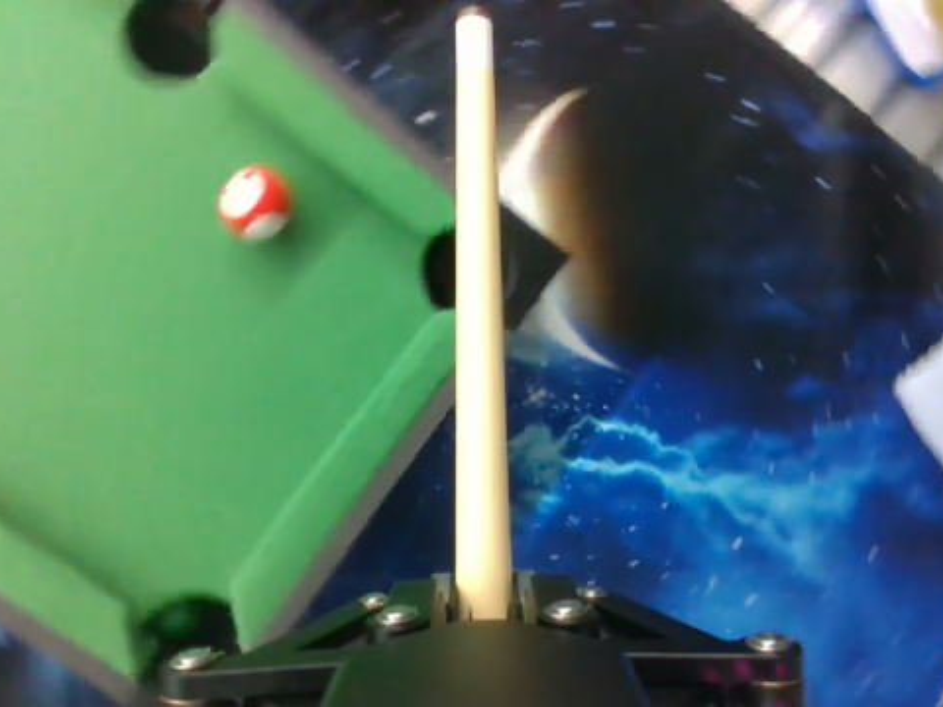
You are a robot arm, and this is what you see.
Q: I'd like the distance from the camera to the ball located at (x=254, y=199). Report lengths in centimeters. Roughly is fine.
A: ~32 cm
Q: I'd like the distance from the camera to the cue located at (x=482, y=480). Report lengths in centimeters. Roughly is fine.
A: ~17 cm
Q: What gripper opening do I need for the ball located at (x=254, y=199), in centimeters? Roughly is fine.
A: ~3 cm
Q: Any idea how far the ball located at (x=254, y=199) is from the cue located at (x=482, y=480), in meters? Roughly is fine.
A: ~0.19 m
